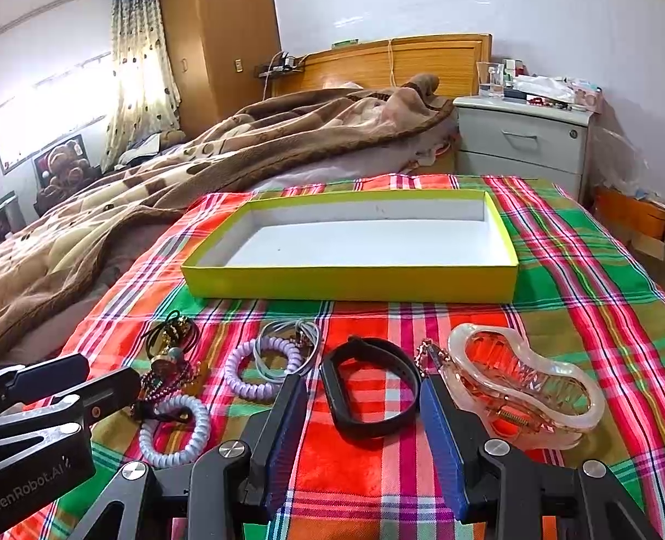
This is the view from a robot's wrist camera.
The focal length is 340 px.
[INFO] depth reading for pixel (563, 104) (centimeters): 74.2
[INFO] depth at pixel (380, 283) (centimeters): 24.3
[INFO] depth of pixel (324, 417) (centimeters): 17.5
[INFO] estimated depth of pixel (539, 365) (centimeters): 14.0
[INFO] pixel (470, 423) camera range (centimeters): 8.3
